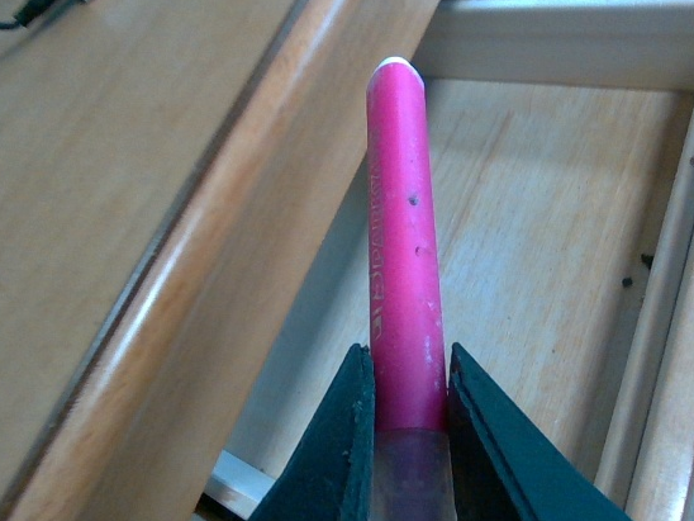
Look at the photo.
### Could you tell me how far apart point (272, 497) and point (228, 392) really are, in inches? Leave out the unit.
6.5

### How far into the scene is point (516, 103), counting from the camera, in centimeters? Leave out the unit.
38.1

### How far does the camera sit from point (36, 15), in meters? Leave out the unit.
0.280

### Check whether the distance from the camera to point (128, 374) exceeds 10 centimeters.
yep

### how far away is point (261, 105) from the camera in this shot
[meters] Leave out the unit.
0.182

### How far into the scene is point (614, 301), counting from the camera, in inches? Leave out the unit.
11.4

